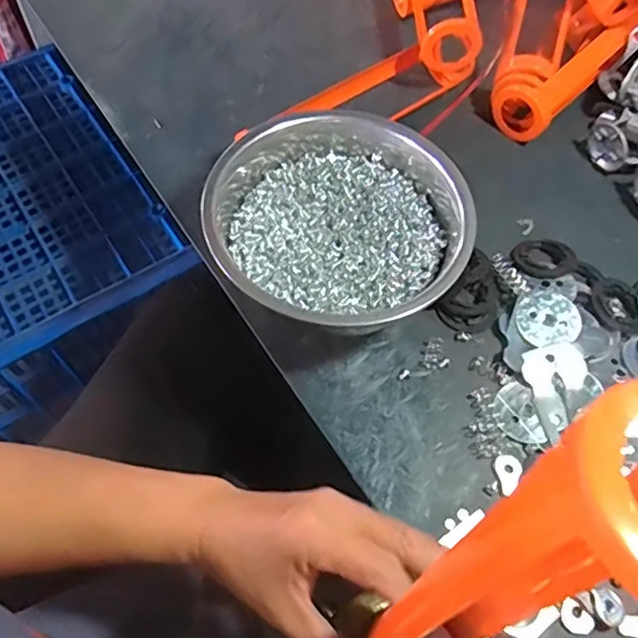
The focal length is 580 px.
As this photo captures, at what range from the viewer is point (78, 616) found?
425 mm

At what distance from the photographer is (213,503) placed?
1.118ft

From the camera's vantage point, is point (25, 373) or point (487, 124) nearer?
point (487, 124)

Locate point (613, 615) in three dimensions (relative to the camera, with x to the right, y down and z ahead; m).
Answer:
(0.177, 0.178, 0.351)

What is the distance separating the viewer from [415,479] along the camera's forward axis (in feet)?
1.29

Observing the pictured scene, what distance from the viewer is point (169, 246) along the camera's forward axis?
0.71 metres

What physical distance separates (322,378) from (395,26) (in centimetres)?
42.5

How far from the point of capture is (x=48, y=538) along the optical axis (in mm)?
320

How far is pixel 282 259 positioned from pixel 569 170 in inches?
11.85

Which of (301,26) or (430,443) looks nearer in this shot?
(430,443)

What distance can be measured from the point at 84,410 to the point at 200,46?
0.37m

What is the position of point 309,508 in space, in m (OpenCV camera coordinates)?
(-0.005, 0.098, 0.302)

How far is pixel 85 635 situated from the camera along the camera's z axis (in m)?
0.41

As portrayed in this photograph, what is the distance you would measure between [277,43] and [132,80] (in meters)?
0.15

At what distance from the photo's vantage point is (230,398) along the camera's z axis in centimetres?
49.4

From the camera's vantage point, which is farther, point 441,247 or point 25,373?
point 25,373

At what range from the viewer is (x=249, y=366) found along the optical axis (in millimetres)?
500

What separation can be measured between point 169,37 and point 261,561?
51.0cm

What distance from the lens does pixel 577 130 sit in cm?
56.5

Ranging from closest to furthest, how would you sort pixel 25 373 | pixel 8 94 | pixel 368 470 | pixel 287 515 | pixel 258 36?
1. pixel 287 515
2. pixel 368 470
3. pixel 258 36
4. pixel 25 373
5. pixel 8 94

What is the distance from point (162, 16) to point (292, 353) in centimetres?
40.8

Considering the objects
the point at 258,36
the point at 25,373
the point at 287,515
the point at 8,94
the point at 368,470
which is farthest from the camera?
the point at 8,94

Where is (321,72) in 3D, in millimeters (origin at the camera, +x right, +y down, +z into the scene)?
(2, -248, 590)
